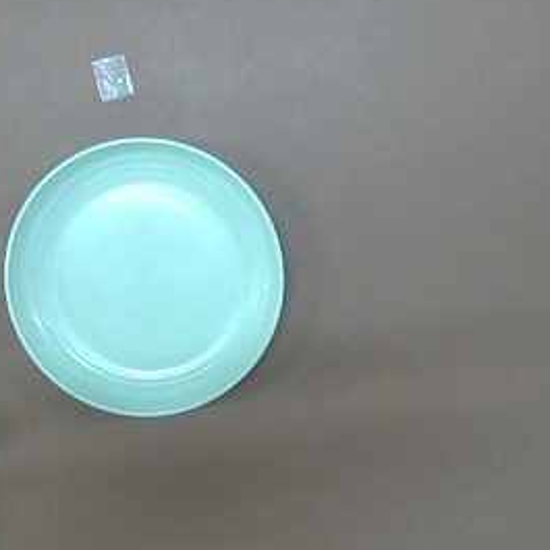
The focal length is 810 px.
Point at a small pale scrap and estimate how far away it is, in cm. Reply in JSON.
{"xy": [113, 69], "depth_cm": 57.4}
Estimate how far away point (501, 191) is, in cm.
57.8
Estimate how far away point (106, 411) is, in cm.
60.2
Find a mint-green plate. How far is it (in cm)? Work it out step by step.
Location: (146, 277)
Edges: (5, 278), (283, 278)
Apparent size = 283 - 5 = 278 px
Physical size ≈ 19.6 cm
Depth = focal length * physical size / apparent size = 810 * 19.6 / 278 = 57.1 cm
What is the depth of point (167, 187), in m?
0.577
